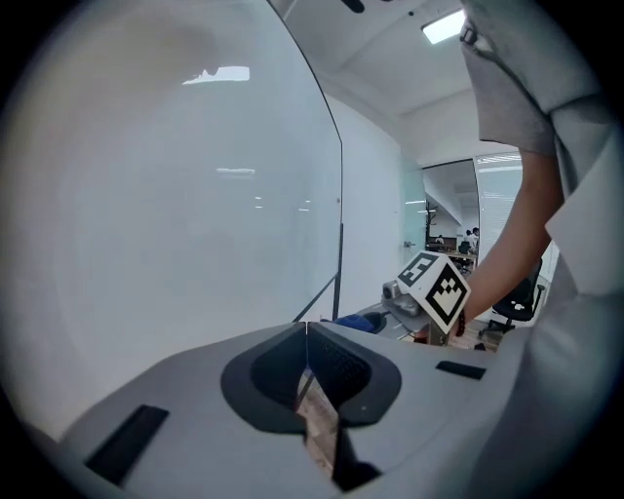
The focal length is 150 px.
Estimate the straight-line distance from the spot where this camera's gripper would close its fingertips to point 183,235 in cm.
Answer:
17.1

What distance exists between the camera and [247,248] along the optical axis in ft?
0.780

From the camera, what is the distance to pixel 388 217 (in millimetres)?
1608

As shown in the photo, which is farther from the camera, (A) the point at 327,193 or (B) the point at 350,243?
(B) the point at 350,243

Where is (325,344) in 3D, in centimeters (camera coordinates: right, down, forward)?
(0.8, 5.8, 8.1)

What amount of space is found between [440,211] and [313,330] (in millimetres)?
4236

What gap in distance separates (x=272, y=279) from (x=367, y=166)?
1.575m

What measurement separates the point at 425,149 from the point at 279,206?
3.329 meters

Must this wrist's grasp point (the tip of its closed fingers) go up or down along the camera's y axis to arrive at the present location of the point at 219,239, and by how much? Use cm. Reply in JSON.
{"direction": "up", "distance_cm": 6.8}

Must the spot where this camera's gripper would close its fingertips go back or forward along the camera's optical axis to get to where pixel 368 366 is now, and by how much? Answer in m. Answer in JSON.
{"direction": "back", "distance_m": 0.058}

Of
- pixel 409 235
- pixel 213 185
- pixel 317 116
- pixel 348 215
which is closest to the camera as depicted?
pixel 213 185

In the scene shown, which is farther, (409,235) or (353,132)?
(409,235)

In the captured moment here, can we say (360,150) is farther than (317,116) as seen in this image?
Yes

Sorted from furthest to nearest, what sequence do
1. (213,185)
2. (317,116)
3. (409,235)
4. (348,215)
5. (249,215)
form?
1. (409,235)
2. (348,215)
3. (317,116)
4. (249,215)
5. (213,185)

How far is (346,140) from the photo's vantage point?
1215 mm

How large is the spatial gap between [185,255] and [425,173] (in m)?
3.761

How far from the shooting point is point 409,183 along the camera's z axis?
1.973 meters

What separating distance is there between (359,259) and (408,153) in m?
2.212

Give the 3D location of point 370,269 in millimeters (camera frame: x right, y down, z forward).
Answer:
(605, 204, 1456)

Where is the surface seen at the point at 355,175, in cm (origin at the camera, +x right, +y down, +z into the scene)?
(41.8, -70.9, 128.8)

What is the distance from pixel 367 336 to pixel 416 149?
11.311 feet

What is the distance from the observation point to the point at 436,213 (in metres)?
2.811

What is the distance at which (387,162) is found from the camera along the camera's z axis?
5.250 ft

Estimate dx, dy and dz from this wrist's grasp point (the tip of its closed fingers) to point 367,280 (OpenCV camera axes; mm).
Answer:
(562, 260, 1331)

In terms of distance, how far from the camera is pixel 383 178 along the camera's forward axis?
1543 mm

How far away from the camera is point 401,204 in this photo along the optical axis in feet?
5.883

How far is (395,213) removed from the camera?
1.698 meters
